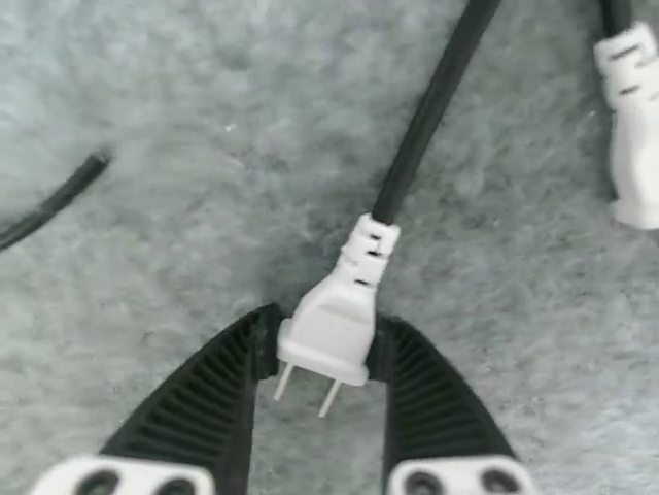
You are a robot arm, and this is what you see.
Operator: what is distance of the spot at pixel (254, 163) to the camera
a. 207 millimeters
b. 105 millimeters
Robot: b. 105 millimeters
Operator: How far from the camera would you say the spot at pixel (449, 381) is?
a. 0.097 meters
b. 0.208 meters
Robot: a. 0.097 meters
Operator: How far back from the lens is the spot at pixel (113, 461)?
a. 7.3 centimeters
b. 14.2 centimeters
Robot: a. 7.3 centimeters
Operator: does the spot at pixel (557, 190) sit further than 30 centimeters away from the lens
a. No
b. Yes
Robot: a. No
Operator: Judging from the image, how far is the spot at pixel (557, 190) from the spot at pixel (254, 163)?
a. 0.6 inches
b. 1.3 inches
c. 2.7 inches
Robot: c. 2.7 inches
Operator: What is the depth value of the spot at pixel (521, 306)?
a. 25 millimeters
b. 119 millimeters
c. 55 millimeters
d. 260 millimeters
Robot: b. 119 millimeters
